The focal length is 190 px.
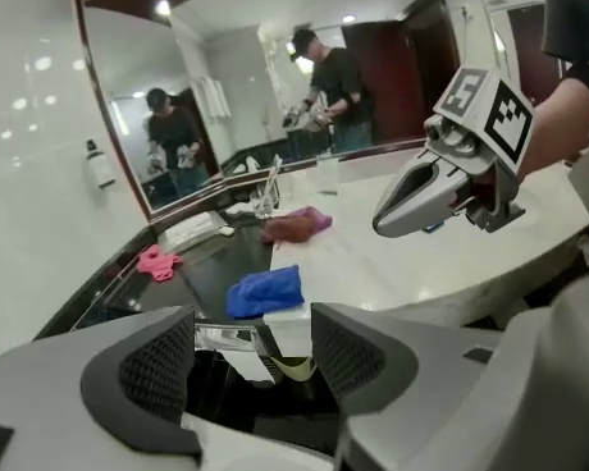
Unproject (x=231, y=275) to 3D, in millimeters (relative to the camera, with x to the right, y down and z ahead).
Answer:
(-164, 110, 490)

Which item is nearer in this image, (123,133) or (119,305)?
(119,305)

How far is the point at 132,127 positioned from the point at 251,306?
77.2 centimetres

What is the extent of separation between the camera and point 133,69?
41.7 cm

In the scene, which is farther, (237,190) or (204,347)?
(237,190)

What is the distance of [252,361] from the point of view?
47.0 cm

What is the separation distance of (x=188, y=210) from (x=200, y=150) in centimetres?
27.7

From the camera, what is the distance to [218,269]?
516mm

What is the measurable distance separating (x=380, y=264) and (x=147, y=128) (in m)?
0.908

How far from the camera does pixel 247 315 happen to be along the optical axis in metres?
0.375

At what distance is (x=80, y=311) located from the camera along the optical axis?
0.330m

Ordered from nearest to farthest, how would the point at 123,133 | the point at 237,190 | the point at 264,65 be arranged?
the point at 123,133 < the point at 237,190 < the point at 264,65

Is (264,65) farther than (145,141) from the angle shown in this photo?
Yes

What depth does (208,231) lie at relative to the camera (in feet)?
2.097

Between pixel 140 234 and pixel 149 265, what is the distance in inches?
6.92

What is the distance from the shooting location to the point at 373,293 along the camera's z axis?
384 millimetres

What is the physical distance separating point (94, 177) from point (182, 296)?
471 millimetres

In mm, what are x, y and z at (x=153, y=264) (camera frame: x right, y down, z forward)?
(-455, 108, 527)

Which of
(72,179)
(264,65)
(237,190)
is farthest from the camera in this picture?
(264,65)

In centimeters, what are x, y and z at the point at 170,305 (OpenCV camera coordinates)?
(-30.4, 18.9, 42.0)

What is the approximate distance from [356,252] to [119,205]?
782 mm

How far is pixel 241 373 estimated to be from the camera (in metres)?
0.543

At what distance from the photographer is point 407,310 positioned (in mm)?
350
